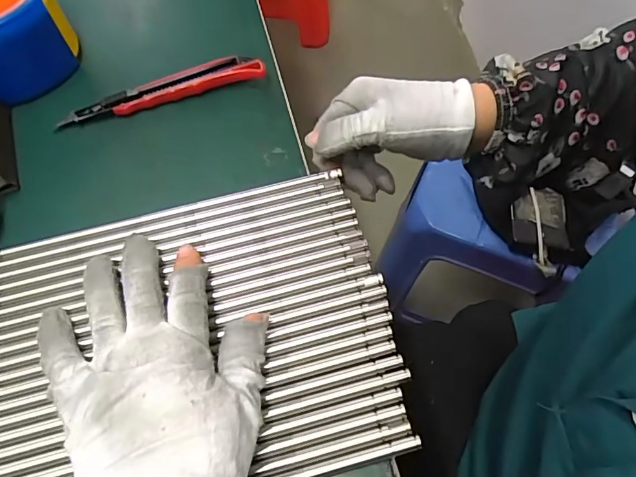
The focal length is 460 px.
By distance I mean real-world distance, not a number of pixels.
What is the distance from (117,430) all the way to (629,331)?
0.226m

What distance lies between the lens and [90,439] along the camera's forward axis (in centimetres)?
21.3

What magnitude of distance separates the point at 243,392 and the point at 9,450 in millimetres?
130

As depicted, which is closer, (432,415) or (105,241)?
(105,241)

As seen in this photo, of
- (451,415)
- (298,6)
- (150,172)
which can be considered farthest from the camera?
(298,6)

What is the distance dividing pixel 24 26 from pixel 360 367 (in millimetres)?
327

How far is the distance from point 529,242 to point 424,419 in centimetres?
31.9

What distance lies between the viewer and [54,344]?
248mm

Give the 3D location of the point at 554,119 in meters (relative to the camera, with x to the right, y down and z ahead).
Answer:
(0.153, -0.077, 0.296)

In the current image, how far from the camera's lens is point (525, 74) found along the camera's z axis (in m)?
0.291

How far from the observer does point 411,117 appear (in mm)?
287

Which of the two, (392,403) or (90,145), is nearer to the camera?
(392,403)

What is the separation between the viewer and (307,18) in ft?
4.241

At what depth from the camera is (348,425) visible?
0.779ft

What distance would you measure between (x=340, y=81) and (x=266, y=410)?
1.360m

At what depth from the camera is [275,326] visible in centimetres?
26.2

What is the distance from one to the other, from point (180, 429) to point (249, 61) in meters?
0.259

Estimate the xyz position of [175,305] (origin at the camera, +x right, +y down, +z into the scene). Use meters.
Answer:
(-0.076, 0.036, 0.245)

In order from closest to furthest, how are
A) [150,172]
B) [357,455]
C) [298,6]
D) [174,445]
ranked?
[174,445] → [357,455] → [150,172] → [298,6]

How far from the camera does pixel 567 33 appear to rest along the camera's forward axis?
78.4 cm

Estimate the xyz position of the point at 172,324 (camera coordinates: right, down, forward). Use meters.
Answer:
(-0.076, 0.044, 0.238)

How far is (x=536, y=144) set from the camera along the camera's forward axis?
29.6cm

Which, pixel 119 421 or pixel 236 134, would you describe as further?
pixel 236 134
